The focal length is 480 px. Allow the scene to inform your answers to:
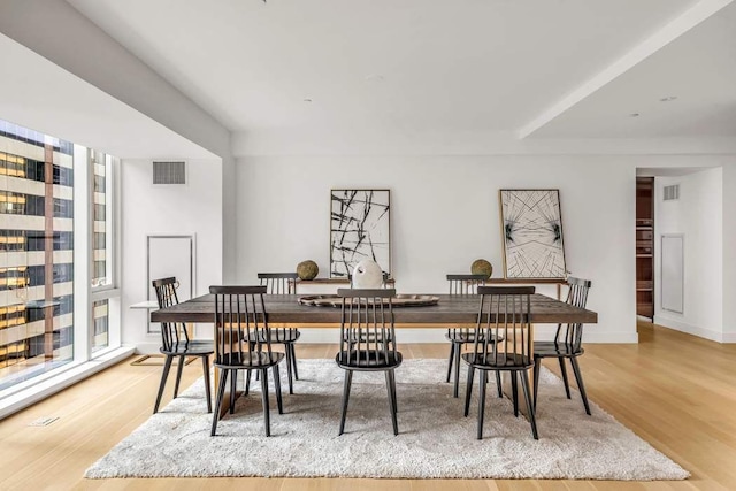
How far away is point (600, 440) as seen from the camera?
2.87 meters

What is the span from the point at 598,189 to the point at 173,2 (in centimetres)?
525

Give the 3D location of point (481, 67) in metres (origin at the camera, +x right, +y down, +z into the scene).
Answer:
(0.88, -1.39, 3.73)

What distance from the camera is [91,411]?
3.51 m

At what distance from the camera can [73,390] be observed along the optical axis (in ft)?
13.2

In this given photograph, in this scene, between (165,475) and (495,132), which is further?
(495,132)

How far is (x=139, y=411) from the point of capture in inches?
137

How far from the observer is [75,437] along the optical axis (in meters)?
3.00

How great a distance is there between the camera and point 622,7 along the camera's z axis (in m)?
2.75

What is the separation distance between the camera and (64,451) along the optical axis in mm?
2797

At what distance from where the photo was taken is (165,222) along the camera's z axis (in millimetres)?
5473

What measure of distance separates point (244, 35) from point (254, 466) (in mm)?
2629

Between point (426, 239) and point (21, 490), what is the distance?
4616mm

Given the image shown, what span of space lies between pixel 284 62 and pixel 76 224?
2740 mm

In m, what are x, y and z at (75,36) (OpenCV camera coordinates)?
(-1.72, -1.23, 2.82)

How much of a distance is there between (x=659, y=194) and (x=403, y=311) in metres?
6.10

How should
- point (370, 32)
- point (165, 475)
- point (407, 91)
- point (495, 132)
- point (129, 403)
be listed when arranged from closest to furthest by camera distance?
point (165, 475) → point (370, 32) → point (129, 403) → point (407, 91) → point (495, 132)

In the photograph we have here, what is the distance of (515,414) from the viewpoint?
3277mm

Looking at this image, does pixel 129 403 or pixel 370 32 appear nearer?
pixel 370 32

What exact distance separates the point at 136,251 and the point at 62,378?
5.59 feet

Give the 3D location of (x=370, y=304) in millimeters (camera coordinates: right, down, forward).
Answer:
(20, 412, 3359)

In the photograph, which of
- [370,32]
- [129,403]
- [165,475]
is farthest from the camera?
[129,403]

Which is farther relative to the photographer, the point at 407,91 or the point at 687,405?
the point at 407,91
